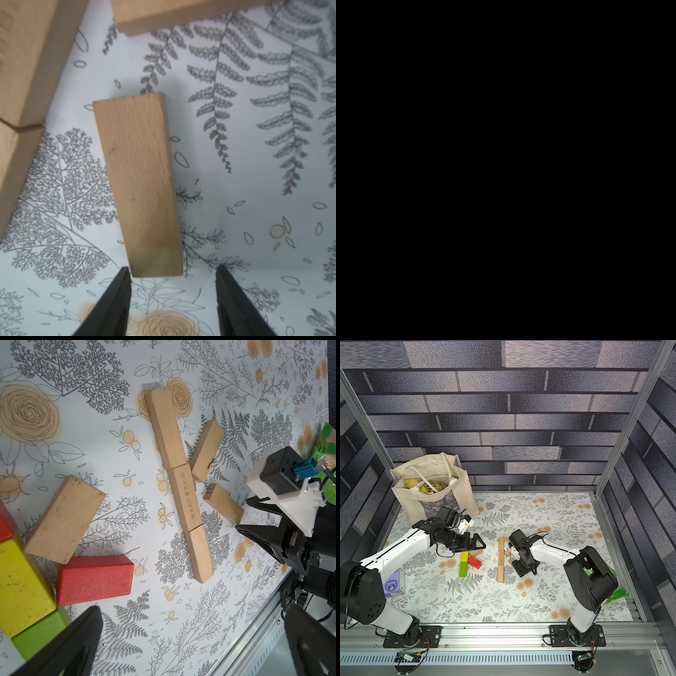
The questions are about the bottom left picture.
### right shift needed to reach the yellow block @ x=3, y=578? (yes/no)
No.

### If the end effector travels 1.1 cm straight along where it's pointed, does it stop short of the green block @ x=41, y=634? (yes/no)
Yes.

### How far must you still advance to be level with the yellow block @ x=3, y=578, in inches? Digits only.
1.1

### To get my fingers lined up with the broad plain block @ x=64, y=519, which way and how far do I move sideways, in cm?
left 9.4

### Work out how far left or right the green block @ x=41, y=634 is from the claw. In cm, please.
left 11.0

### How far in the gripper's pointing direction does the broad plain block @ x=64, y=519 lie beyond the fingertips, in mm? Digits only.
60

